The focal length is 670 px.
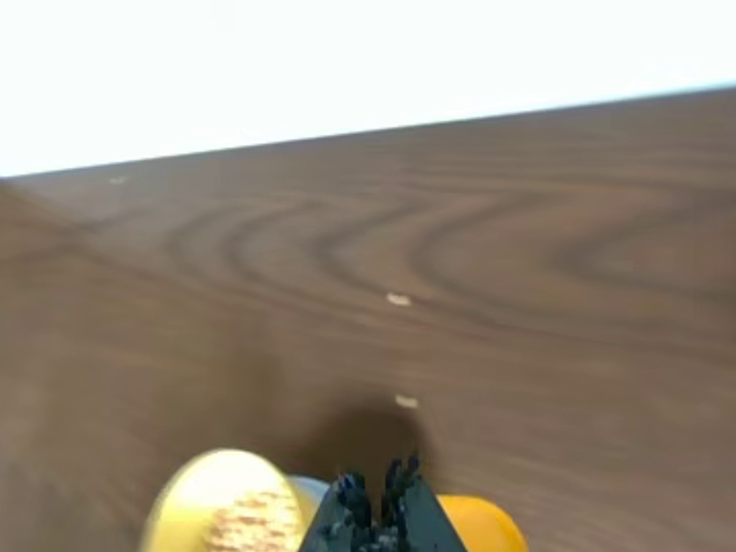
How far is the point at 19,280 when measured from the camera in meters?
0.81

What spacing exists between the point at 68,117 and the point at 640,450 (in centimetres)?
62.7

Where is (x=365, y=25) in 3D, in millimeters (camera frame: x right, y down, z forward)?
(-2, -152, 409)

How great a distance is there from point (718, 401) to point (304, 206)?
1.118 ft

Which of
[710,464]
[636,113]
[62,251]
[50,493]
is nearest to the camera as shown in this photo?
[710,464]

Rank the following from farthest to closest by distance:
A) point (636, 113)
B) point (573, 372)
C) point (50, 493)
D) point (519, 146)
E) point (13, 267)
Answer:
point (13, 267) > point (50, 493) > point (519, 146) > point (636, 113) > point (573, 372)

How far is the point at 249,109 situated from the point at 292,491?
334 millimetres

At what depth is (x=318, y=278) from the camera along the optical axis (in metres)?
0.51

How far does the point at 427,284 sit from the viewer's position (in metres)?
0.45

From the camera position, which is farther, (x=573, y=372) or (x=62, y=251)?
(x=62, y=251)

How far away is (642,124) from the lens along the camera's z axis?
0.40 meters

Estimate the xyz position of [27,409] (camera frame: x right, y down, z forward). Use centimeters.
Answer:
(-35.9, 14.1, 68.9)

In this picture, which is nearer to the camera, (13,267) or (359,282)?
(359,282)

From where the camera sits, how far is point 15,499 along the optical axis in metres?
0.64

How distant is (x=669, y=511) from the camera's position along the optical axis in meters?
0.31

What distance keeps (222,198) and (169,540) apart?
1.087 ft

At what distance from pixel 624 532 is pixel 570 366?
0.09 meters

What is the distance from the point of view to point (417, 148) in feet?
1.64

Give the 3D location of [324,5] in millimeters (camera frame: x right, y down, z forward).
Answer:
(-26, -161, 400)

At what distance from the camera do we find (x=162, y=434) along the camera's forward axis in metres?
0.55

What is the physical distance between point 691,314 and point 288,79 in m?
0.32

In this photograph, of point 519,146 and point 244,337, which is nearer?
point 519,146

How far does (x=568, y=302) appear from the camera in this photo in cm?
38.0
